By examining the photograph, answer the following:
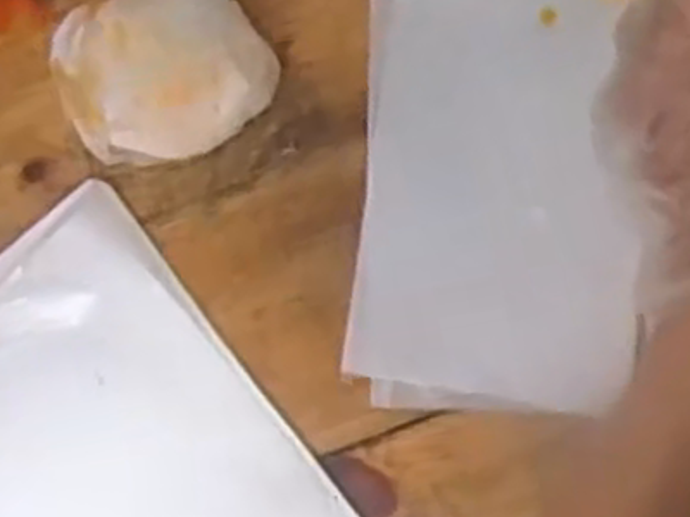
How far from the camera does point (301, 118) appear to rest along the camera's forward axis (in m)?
0.578

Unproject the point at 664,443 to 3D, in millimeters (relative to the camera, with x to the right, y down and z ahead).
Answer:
(103, 59, 396)

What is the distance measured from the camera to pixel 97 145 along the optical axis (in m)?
0.571

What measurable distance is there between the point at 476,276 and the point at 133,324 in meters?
0.162

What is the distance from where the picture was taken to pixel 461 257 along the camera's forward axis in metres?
0.566

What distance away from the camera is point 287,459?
585 mm

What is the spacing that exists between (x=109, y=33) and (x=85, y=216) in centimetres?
9.6

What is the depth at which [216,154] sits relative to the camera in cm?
57.9

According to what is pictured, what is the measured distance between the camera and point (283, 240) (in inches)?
22.90

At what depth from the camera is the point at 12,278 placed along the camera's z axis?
58.7 centimetres

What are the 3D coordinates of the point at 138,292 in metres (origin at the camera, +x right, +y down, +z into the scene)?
(-0.096, 0.015, 0.584)

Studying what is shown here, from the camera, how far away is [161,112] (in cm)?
54.4

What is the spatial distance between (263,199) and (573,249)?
0.146m

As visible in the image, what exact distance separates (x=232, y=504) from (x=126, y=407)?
67mm

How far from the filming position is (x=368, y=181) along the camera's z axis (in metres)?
0.574

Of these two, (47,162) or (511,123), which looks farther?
(47,162)

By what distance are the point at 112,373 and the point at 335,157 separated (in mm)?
145

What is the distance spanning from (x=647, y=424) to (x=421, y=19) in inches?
9.50

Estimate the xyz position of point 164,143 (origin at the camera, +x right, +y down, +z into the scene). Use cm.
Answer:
(-8.1, -5.2, 55.7)
